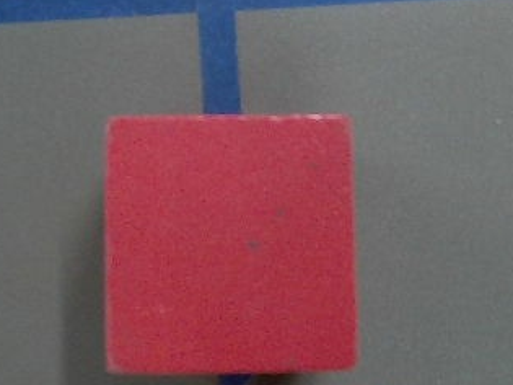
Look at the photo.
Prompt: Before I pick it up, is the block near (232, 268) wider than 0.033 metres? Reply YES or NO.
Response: YES

